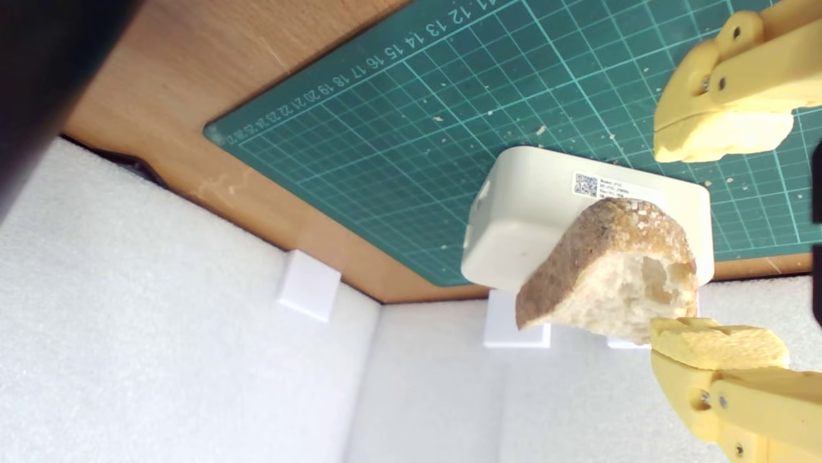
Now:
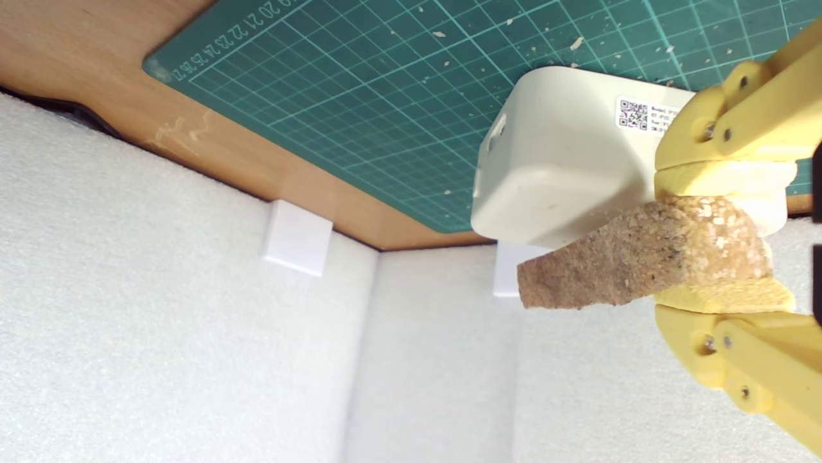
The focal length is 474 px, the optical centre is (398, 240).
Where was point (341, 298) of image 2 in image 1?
[344, 345]
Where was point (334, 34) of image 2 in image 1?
[359, 115]
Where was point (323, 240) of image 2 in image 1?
[332, 289]
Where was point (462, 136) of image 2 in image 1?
[456, 197]
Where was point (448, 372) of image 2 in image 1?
[440, 418]
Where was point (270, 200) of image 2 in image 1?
[287, 250]
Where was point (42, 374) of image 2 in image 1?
[76, 389]
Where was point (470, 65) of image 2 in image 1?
[462, 142]
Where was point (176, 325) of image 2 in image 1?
[196, 356]
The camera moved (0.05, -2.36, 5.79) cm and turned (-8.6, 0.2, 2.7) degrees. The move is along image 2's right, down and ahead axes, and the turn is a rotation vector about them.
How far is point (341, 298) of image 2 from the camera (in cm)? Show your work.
Match in image 1: (344, 345)
Lens distortion: small
Corrected for the turn = (344, 345) rotated by (8.6, -0.2, -2.7) degrees = (347, 275)
Parallax in y = 275 − 298 = -23 px
Pixels from centre = 275 − 240 = 35 px
Depth = (focal length × move down − pixels from centre × move ahead) / parallax = (474 × (-2.36) − 35 × 5.79) / (-23) = (-1118.64 − 202.65) / (-23) = -1321.29 / (-23) = 57.4 cm
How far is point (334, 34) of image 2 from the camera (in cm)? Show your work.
Match in image 1: (359, 115)
Lens distortion: small
Corrected for the turn = (359, 115) rotated by (8.6, -0.2, -2.7) degrees = (347, 37)
Parallax in x = 347 − 334 = 13 px
Pixels from centre = 347 − 398 = -51 px
Depth = (focal length × move right − pixels from centre × move ahead) / parallax = (474 × 0.05 − (-51) × 5.79) / 13 = (23.7 − (-295.29)) / 13 = 318.99 / 13 = 24.5 cm
